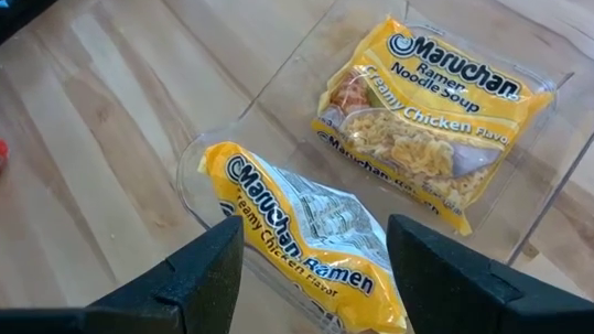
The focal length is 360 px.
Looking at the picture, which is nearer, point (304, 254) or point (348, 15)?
point (304, 254)

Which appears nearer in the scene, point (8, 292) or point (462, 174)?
point (462, 174)

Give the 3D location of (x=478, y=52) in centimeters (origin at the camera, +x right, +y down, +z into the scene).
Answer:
(15.2, -9.6, 30.2)

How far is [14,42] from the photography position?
412 mm

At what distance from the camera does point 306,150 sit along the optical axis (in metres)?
0.301

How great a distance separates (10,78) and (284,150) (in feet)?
1.101

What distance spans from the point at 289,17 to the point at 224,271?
0.317 m

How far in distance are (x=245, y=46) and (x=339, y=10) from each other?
0.316 feet

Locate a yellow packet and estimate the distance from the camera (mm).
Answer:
(436, 108), 256 mm

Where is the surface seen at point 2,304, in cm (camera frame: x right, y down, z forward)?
(-26.1, 12.2, 30.6)

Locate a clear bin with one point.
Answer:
[557, 152]

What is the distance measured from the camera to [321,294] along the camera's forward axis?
158mm

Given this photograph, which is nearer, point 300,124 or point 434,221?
point 434,221

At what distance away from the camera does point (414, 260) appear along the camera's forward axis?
0.287 feet

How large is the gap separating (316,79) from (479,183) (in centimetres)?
16.1

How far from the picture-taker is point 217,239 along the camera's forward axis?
0.086 metres

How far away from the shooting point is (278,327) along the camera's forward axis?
0.260 meters

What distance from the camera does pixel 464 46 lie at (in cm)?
30.6

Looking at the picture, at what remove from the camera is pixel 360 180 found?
0.285 meters
